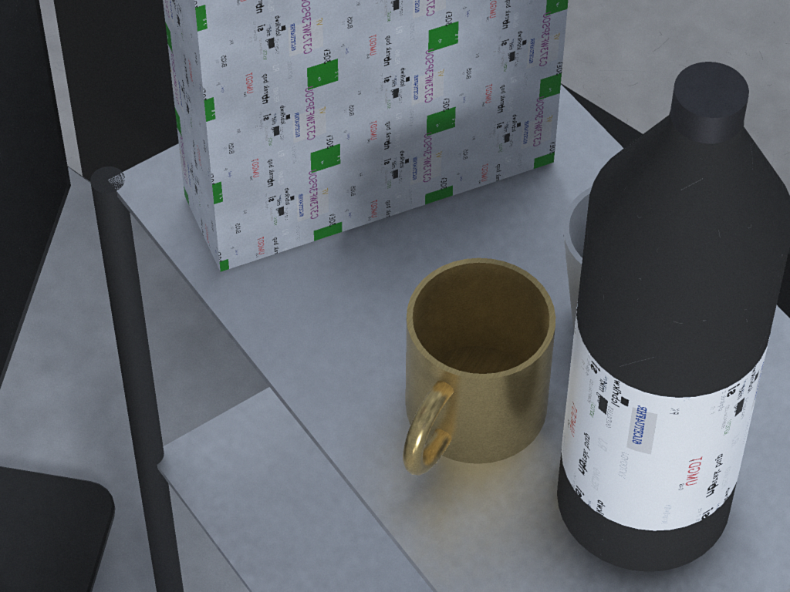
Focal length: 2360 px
Between the bottle at (671, 329) and the surface at (207, 233), the nearer to the camera turns out to be the bottle at (671, 329).
Out of the mug at (477, 338) and the surface at (673, 405), the one further from the camera is the mug at (477, 338).
Along the camera's viewing axis, the surface at (43, 579) is 6 feet out.
The estimated depth of the surface at (559, 132) from the camera is 4 feet.
The camera is separated from the surface at (64, 537) by 6 feet.
Looking through the camera, the surface at (62, 517) is about 6 feet away.
The surface at (570, 74) lies at roughly 11 feet from the camera.
